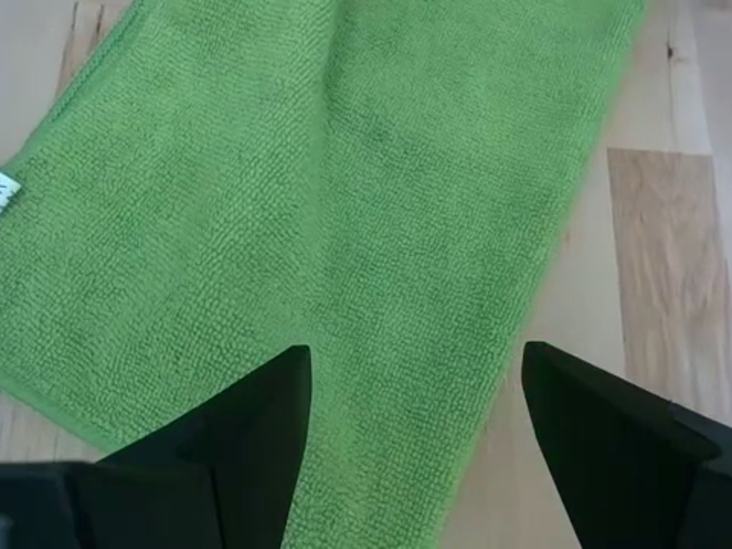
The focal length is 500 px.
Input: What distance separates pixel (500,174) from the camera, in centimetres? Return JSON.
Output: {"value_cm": 19.3}
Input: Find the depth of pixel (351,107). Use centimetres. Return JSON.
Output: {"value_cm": 19.5}
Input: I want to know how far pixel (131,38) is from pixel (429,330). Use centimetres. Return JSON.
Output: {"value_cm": 16.2}
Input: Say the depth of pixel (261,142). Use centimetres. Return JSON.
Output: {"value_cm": 18.8}
